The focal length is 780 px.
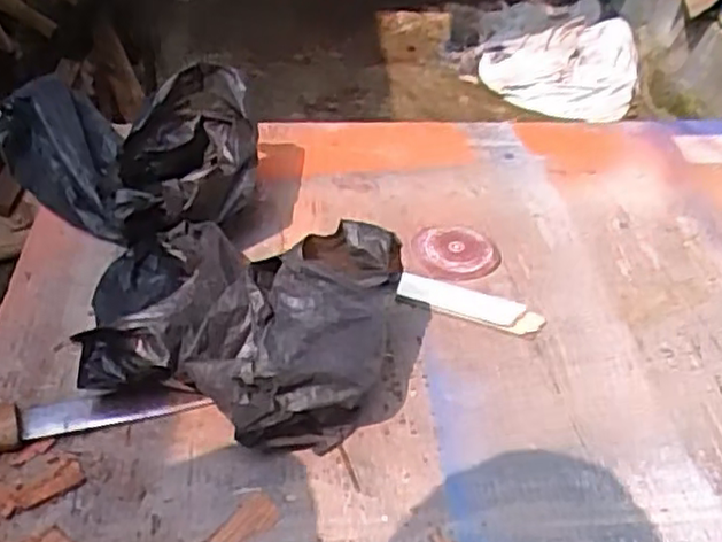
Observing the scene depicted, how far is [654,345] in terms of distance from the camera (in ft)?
2.52

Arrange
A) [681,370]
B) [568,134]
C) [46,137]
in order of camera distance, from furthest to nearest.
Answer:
[568,134], [46,137], [681,370]

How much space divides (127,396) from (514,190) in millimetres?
525

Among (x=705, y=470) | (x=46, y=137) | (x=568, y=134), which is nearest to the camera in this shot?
(x=705, y=470)

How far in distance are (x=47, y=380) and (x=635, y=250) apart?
2.071ft

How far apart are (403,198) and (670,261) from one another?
11.96 inches

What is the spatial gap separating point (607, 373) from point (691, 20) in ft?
7.24

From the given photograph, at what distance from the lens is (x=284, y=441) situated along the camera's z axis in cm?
63.7

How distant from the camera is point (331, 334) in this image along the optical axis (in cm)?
61.2

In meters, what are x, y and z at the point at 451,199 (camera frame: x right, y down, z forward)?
(0.108, -0.086, 0.940)

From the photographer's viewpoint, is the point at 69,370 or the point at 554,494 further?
the point at 69,370

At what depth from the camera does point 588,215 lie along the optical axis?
0.92 meters

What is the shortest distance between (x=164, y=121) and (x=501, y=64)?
215.4cm

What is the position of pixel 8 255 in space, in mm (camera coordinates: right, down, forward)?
(-830, -37, 1817)

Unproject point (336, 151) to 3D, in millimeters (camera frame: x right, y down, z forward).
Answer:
(-31, -155, 1007)

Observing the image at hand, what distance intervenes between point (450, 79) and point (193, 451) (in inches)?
94.30

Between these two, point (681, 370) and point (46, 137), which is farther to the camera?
point (46, 137)

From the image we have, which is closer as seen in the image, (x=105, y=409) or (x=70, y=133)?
(x=105, y=409)

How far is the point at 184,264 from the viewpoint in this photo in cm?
77.1

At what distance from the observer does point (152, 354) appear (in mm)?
627

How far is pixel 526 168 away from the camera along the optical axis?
1.00 meters

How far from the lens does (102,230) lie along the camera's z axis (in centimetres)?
84.9

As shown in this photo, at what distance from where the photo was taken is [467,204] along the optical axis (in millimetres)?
929
